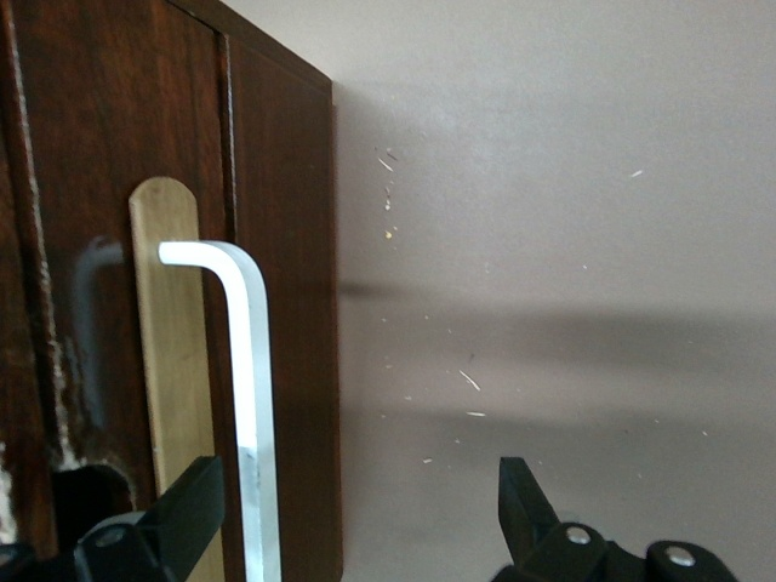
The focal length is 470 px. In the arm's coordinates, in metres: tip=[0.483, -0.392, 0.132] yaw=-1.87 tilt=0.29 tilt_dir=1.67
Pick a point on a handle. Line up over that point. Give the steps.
Handle: at (250, 400)
Spot straight below the gripper: (436, 349)
Error right in the picture ≈ -0.033 m
Error up in the picture ≈ 0.031 m, ignoring height (the point only appears below the landing spot because of the viewpoint)
Picture right, in the arm's axes = (cos(yaw), sin(yaw)) = (cos(-1.87), sin(-1.87)) = (-0.295, -0.956)
Picture up, in the arm's axes = (-sin(yaw), cos(yaw)) = (0.956, -0.295)
Move = error right * picture right + error up * picture up = -0.033 * (-0.295, -0.956) + 0.031 * (0.956, -0.295) = (0.039, 0.022) m
Target = tip + move = (0.483, -0.392) + (0.039, 0.022) = (0.522, -0.370) m
Length of the move = sqrt(0.039^2 + 0.022^2) = 0.045 m
Lined up already (within 0.02 m)? 0.045 >= 0.02, so no
